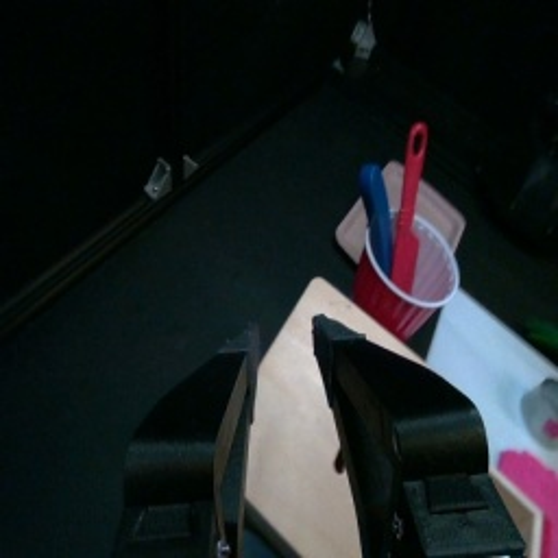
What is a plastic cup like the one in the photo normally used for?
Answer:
Holding drinks
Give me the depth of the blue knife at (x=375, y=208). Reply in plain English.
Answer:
About 0.361 meters from the camera.
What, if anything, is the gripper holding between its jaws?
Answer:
Nothing
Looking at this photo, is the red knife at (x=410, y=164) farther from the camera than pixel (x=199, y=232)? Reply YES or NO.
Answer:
NO
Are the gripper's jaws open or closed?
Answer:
Open
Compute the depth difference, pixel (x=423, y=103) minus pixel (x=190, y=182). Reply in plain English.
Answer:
My estimate is 0.311 meters.
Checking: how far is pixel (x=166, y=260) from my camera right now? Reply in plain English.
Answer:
Depth: 0.431 meters.
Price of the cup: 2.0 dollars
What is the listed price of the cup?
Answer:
2.0 dollars
